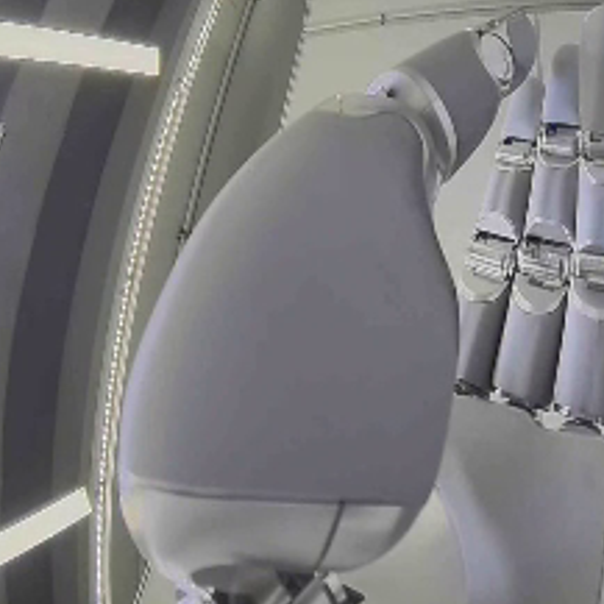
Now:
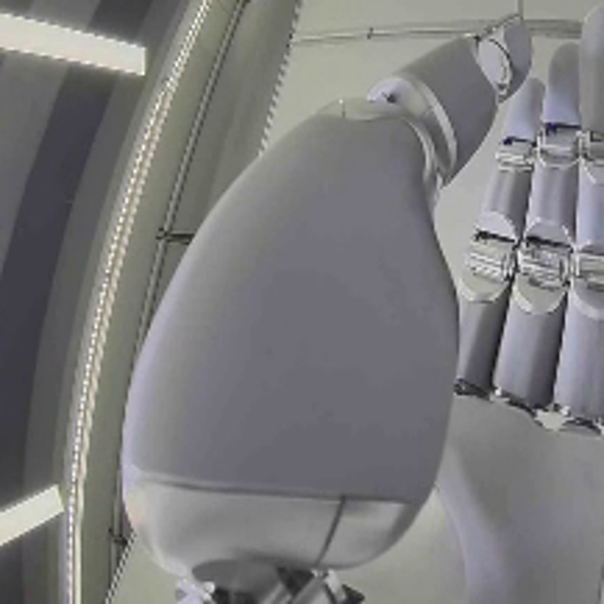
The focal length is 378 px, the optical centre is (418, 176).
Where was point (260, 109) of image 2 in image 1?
[276, 103]
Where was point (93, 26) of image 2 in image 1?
[105, 31]
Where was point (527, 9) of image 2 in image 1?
out of view
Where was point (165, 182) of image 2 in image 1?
[184, 181]
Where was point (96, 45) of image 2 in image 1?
[109, 49]
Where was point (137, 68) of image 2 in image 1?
[152, 69]
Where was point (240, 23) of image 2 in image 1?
[252, 19]
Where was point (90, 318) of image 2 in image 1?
[113, 320]
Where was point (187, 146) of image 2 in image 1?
[205, 144]
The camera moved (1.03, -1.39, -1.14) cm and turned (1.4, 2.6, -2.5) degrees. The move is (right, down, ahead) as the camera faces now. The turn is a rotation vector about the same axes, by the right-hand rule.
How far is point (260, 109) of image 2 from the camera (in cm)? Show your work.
In image 1: (276, 103)
Lens distortion: too large to triangulate
Depth ≈ 159.3 cm
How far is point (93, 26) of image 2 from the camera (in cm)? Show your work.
In image 1: (105, 31)
Lens distortion: too large to triangulate
Depth ≈ 130.1 cm
